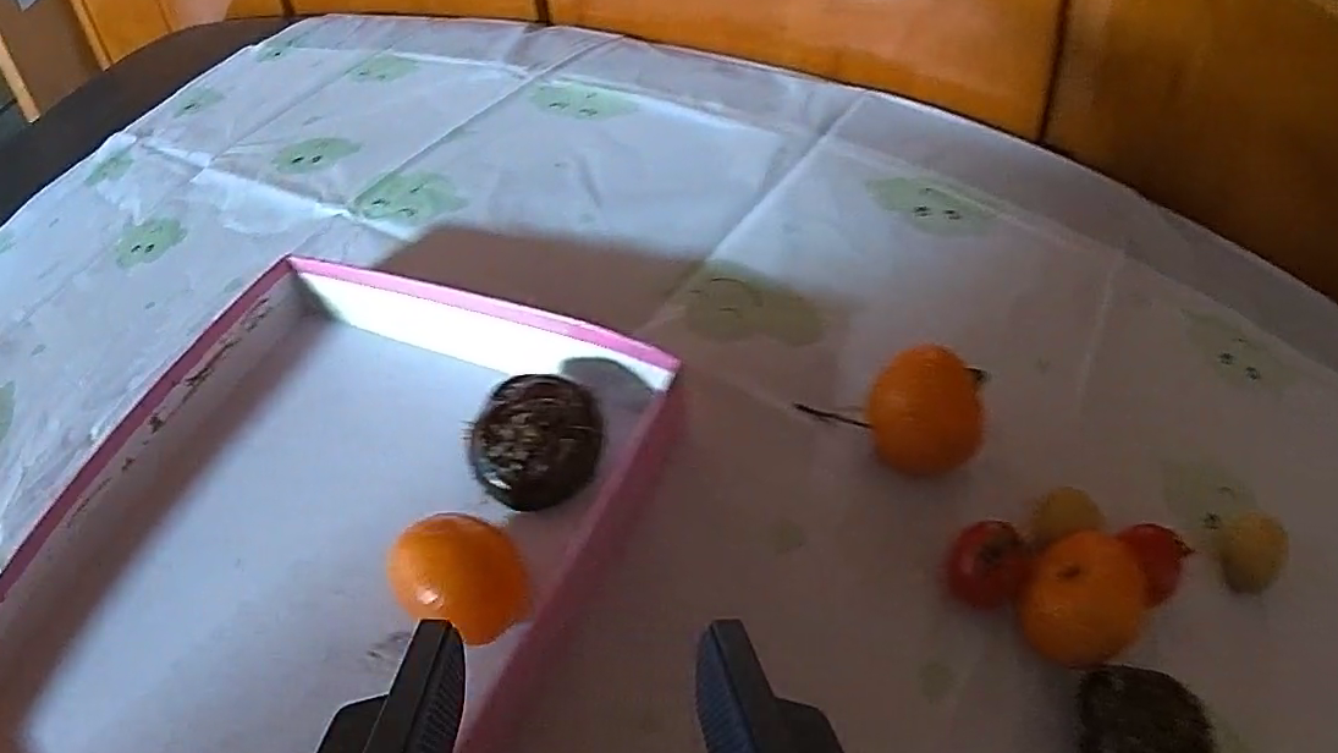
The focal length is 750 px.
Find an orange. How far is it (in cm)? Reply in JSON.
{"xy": [455, 565], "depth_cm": 19.6}
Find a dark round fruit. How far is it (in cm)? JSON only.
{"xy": [535, 438], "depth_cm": 22.4}
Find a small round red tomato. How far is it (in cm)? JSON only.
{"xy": [991, 559], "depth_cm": 18.8}
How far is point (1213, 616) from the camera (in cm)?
18.1
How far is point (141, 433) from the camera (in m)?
0.260
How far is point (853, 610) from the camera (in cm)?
20.7
